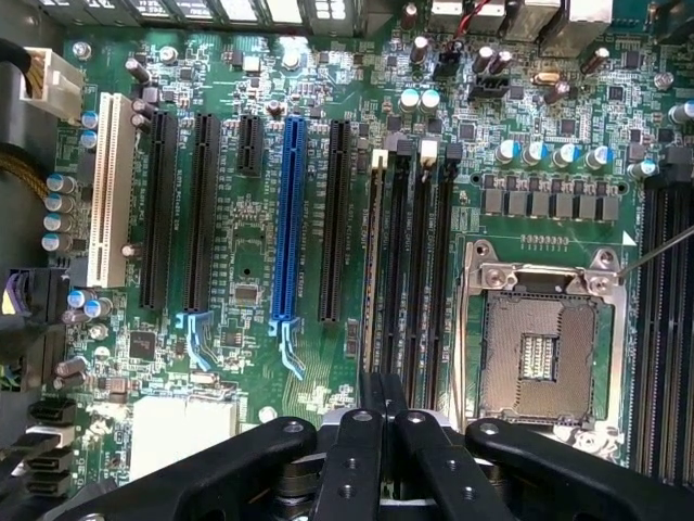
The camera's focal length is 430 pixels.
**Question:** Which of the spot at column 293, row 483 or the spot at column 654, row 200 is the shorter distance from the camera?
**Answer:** The spot at column 293, row 483 is closest.

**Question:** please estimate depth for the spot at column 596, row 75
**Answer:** Its depth is about 19.4 centimeters.

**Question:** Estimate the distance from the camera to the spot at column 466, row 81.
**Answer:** Approximately 19.6 centimeters.

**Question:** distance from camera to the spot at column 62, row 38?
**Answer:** It's about 20.2 centimeters away.

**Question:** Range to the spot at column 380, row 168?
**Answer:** That's 17.7 centimeters.

